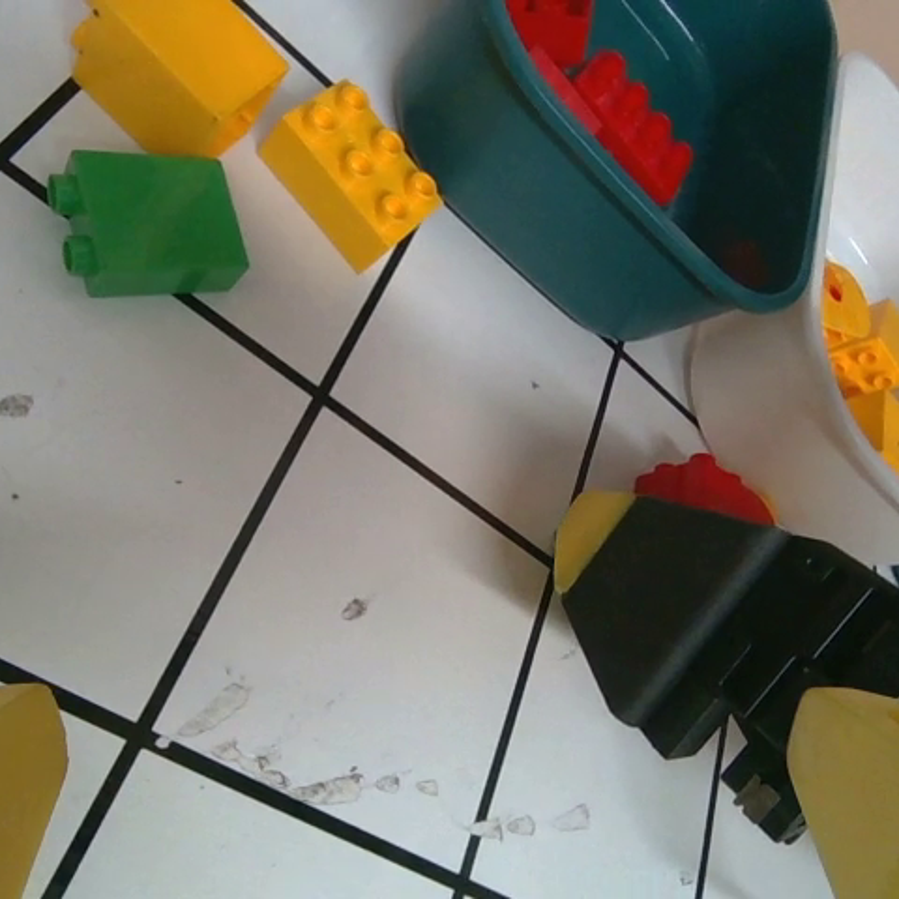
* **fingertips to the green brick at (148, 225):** 14.2cm
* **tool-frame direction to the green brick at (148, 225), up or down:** up
